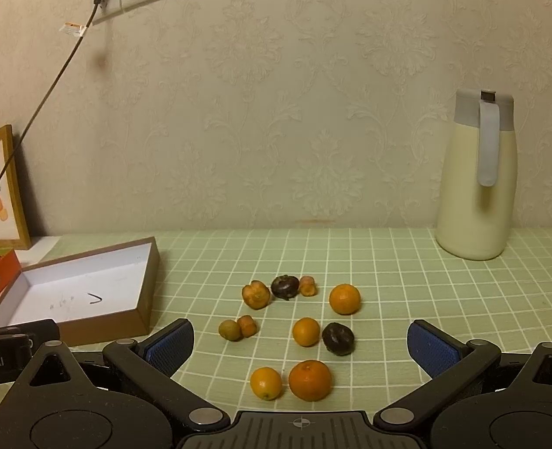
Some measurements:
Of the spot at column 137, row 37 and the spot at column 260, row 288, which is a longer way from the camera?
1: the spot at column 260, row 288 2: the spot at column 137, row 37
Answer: 2
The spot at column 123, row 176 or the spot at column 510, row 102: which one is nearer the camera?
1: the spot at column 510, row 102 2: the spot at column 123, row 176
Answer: 1
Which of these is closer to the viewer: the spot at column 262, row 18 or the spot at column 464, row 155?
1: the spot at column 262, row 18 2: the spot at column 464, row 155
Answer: 2
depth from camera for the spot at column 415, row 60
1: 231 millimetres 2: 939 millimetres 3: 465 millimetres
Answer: 3
